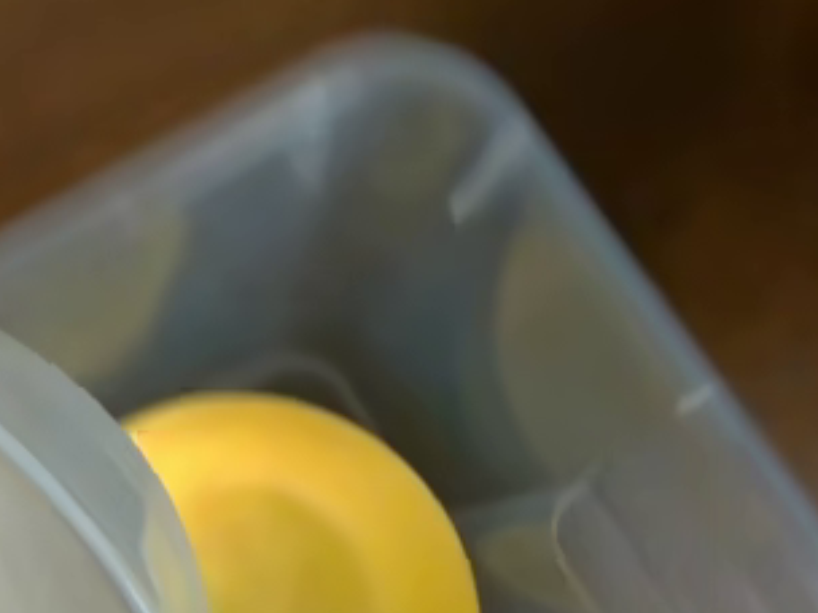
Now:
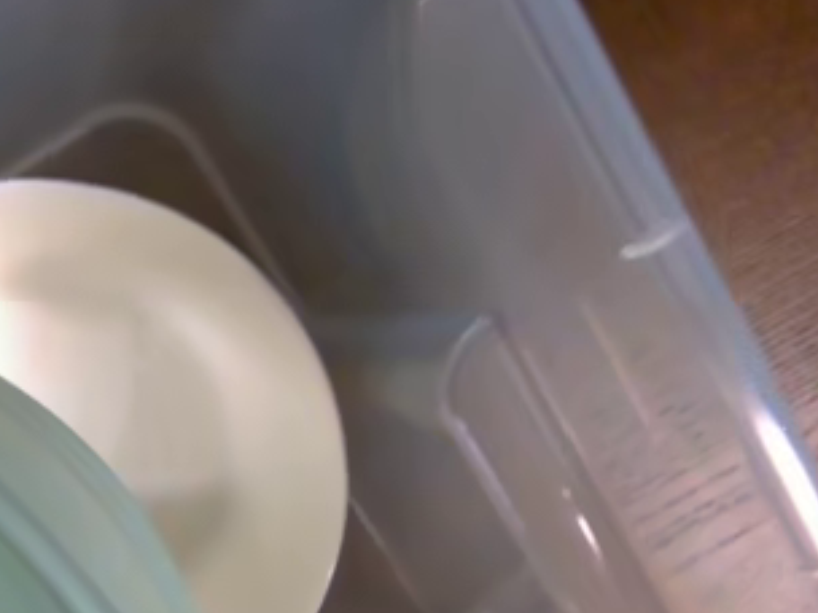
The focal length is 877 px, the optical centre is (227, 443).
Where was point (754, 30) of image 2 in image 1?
[813, 311]
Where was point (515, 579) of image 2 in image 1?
out of view
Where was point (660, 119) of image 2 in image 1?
[740, 377]
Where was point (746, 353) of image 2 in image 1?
out of view
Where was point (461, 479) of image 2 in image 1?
out of view
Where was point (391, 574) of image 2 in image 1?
out of view
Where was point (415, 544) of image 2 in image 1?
out of view
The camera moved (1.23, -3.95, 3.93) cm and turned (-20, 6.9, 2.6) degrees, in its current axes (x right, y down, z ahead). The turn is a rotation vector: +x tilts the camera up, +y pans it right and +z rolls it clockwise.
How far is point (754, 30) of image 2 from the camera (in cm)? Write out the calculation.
Same point in image 1: (813, 311)
Lens distortion: too large to triangulate
Estimated depth ≈ 24.5 cm
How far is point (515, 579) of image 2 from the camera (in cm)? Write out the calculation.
Same point in image 1: out of view, so can't triangulate
Estimated depth ≈ 25.4 cm
